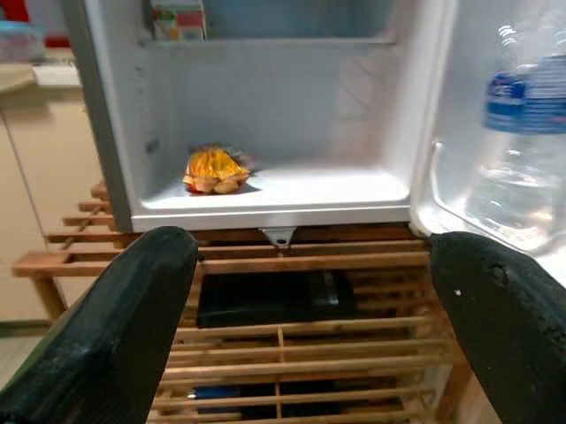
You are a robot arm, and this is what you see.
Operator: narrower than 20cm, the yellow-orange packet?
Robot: Yes
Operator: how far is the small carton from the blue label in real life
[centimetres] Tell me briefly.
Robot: approx 40.7cm
